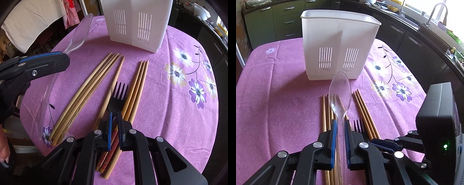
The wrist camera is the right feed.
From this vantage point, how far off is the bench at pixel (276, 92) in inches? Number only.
8.8
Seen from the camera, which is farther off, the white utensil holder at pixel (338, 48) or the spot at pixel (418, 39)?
spot at pixel (418, 39)
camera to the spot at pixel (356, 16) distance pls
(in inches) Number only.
8.2
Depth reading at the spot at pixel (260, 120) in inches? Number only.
6.9
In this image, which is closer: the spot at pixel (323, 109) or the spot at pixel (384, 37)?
spot at pixel (323, 109)
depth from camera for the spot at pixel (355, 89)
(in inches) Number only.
11.0
